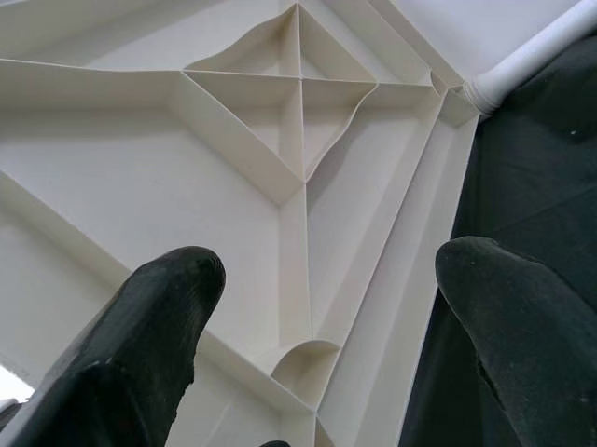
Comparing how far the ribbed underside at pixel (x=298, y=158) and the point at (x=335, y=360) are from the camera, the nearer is the point at (x=335, y=360).
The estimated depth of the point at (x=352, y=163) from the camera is 0.30 m.
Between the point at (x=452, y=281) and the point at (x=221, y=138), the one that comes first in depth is the point at (x=452, y=281).
